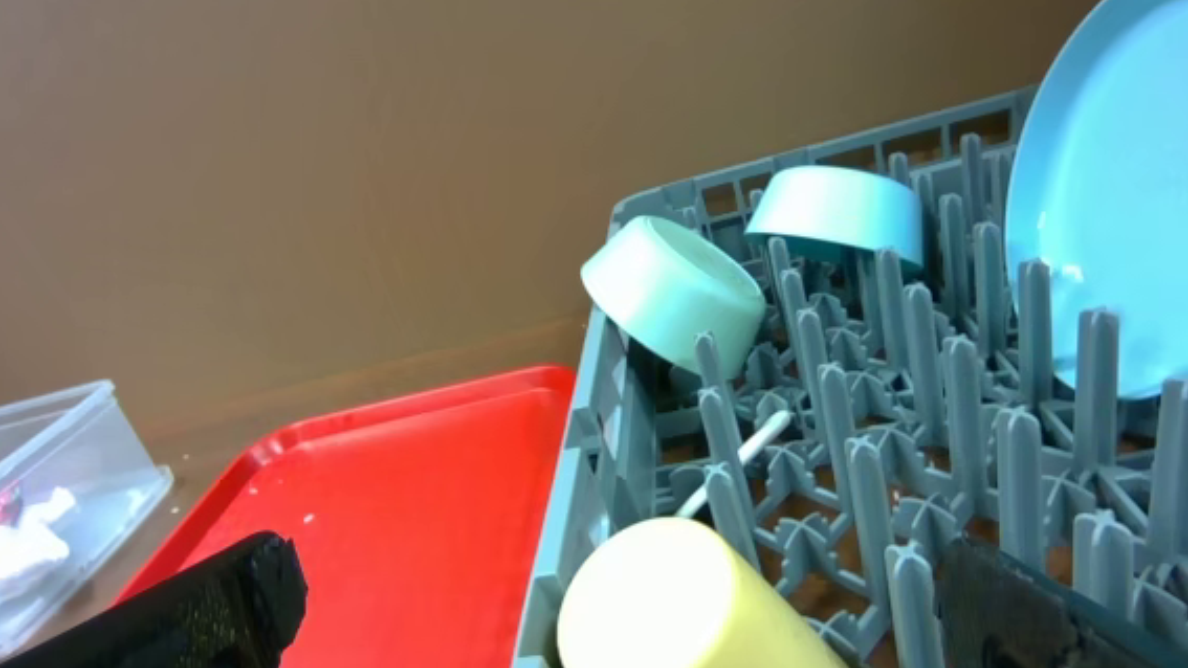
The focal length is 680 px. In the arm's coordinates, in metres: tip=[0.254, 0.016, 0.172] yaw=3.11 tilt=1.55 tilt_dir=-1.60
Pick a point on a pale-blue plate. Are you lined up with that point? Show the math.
Pale-blue plate: pixel (1151, 185)
Spot straight below the gripper: below the image
Error right in the image ~ 0.236 m
Error up in the image ~ 0.240 m
Image right, in the arm's axes = (cos(yaw), sin(yaw)) = (cos(3.11), sin(3.11)) = (-1.000, 0.032)
Image up, in the arm's axes = (-sin(yaw), cos(yaw)) = (-0.032, -1.000)
Move = error right * image right + error up * image up = 0.236 * (-1.000, 0.032) + 0.240 * (-0.032, -1.000) = (-0.244, -0.232) m
Target = tip + move = (0.254, 0.016) + (-0.244, -0.232) = (0.010, -0.216) m
Length of the move = sqrt((-0.244)**2 + (-0.232)**2) = 0.337 m
Lined up (within 0.02 m)? 0.337 >= 0.02, so no
